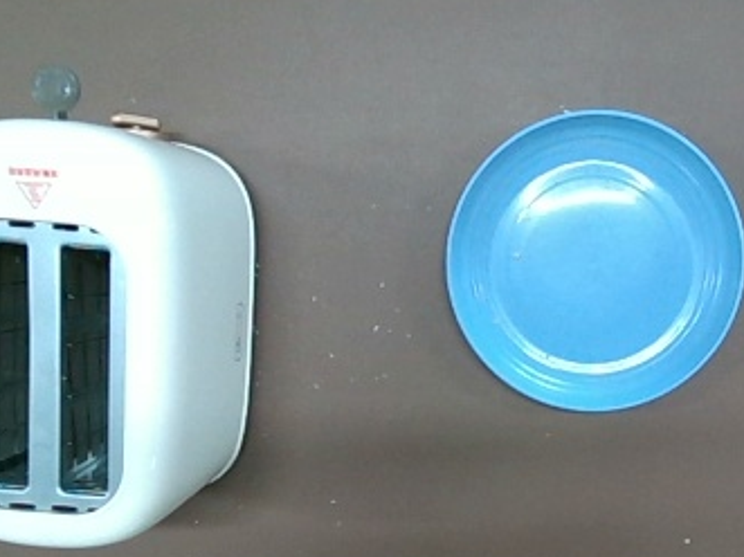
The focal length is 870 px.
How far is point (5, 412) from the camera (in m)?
0.471
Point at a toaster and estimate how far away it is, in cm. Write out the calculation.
Position in the image: (79, 347)
Edges: (63, 544), (78, 122)
Apparent size = sqrt((78 - 63)**2 + (544 - 122)**2) = 422 px
Physical size ~ 21.6 cm
Depth = focal length * physical size / apparent size = 870 * 21.6 / 422 = 44.5 cm
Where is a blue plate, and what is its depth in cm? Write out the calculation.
Position in the image: (594, 241)
Edges: (596, 111), (596, 409)
Apparent size = 409 - 111 = 298 px
Physical size ~ 19.7 cm
Depth = focal length * physical size / apparent size = 870 * 19.7 / 298 = 57.5 cm
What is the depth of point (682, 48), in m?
0.579
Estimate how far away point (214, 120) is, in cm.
57.8
